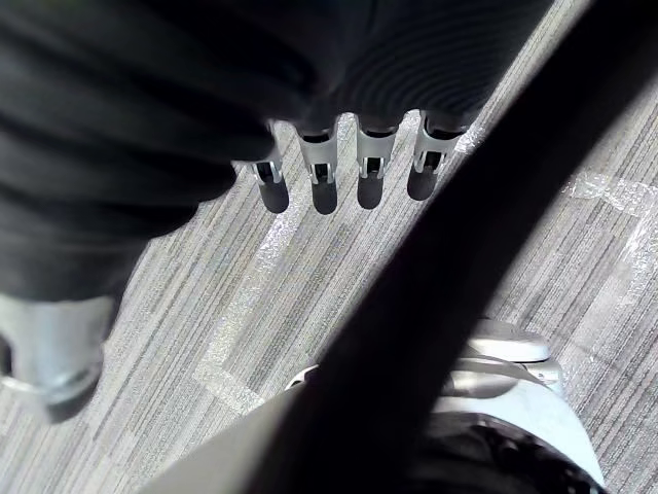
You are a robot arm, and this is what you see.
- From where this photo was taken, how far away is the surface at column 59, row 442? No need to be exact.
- Looks like 75 centimetres.
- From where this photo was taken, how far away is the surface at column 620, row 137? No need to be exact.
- Looks like 52 centimetres.
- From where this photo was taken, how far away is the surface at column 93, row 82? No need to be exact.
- Looks like 5 centimetres.
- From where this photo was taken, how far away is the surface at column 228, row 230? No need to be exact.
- Looks like 71 centimetres.
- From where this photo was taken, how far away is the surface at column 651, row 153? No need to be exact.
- Looks like 50 centimetres.
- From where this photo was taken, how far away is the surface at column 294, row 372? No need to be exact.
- Looks like 63 centimetres.
